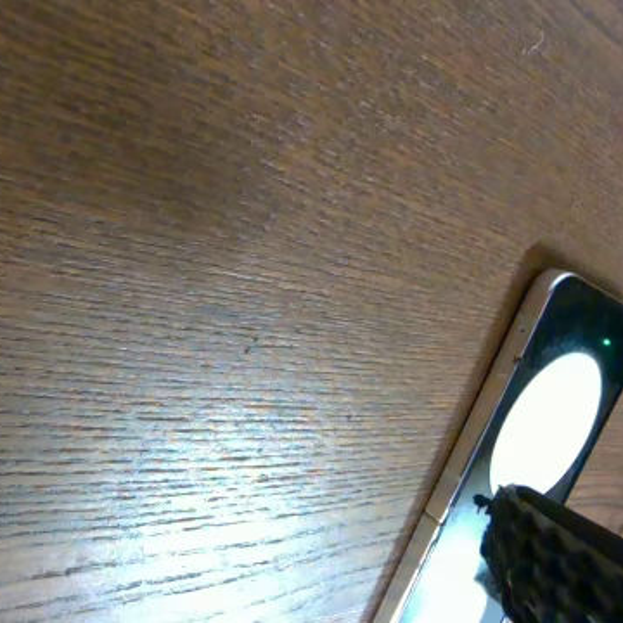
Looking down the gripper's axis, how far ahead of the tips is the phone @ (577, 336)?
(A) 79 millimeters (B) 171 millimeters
A
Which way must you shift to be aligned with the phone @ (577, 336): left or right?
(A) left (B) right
B
